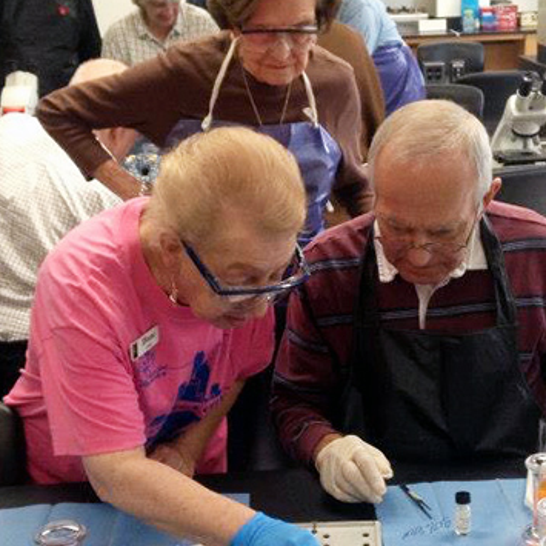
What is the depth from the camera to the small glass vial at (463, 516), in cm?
142.0
